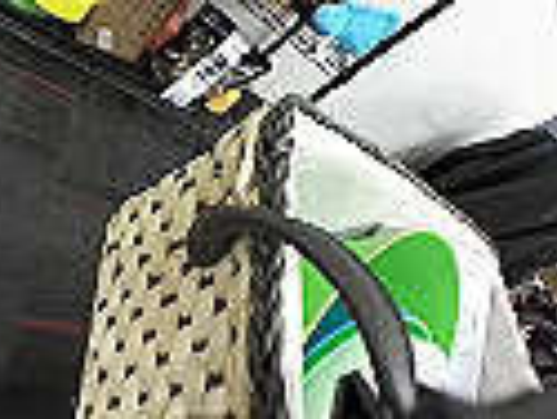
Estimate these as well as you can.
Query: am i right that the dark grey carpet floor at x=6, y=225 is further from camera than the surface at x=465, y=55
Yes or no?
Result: No
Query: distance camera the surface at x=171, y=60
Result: 102 cm
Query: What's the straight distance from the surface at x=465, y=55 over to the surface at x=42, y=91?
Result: 141 cm
